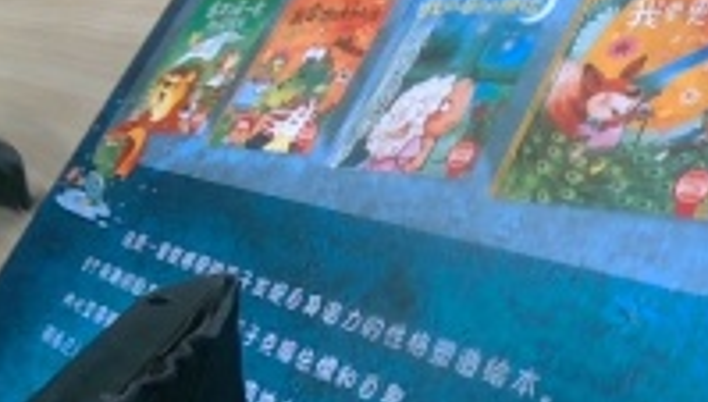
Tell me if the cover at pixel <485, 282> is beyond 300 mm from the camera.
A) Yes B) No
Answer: B) No
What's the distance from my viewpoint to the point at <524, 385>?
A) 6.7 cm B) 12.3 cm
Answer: B) 12.3 cm
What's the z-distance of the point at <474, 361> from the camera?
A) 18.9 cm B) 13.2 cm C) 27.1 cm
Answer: B) 13.2 cm
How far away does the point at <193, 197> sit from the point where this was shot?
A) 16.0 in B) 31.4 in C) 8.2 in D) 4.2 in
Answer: C) 8.2 in
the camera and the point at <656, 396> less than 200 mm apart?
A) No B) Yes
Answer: B) Yes
